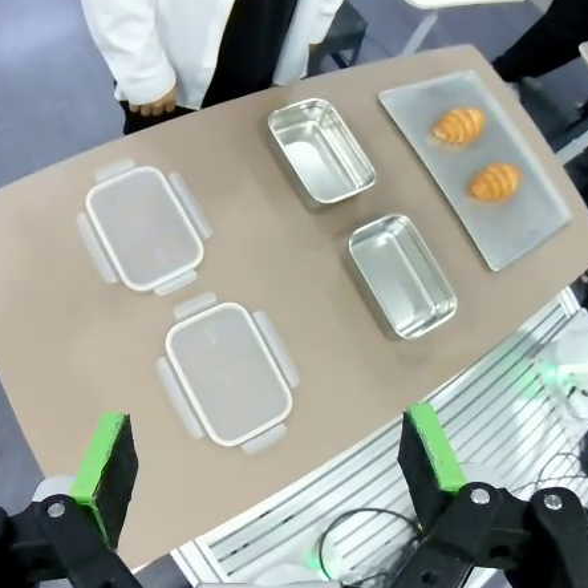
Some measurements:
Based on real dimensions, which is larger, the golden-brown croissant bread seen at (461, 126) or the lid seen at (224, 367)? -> the lid
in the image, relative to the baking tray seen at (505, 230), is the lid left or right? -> left
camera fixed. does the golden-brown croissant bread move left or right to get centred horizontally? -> left
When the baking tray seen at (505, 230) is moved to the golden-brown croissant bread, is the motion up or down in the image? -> up
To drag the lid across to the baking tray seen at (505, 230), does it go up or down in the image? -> up
